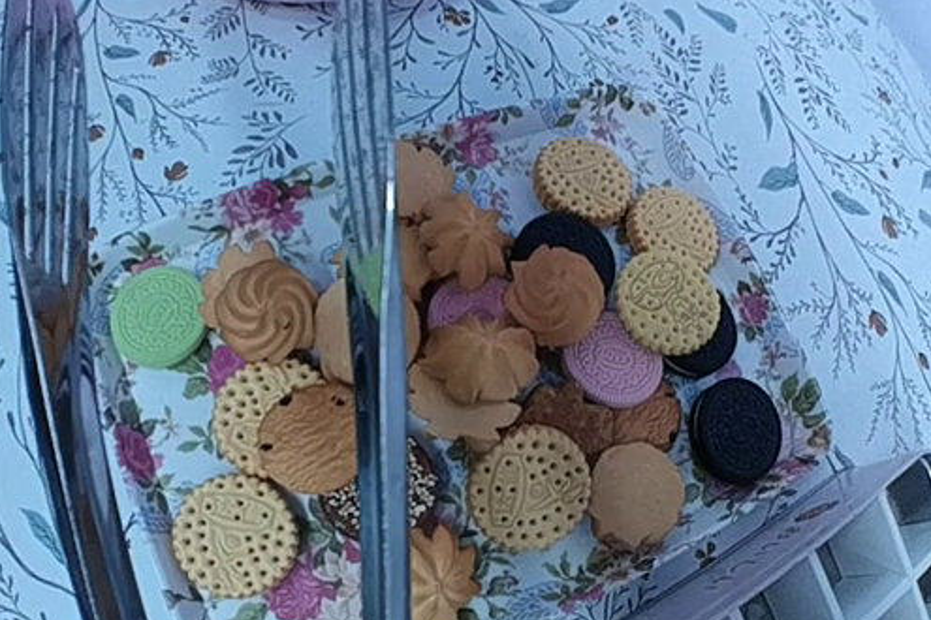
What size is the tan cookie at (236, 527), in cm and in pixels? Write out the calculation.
Real size ~ 4.5 cm
Opposite edges: (236, 476), (236, 596)
Size in pixels = 596 - 476 = 120 px
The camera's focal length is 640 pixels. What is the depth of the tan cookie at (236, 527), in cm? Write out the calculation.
Distance = focal length * real size / size in pixels = 640 * 4.5 / 120 = 24.0 cm
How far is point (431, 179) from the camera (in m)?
0.266
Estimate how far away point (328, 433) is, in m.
0.227
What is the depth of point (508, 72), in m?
0.305
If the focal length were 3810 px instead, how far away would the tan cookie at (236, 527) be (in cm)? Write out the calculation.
Distance = focal length * real size / size in pixels = 3810 * 4.5 / 120 = 142.9 cm
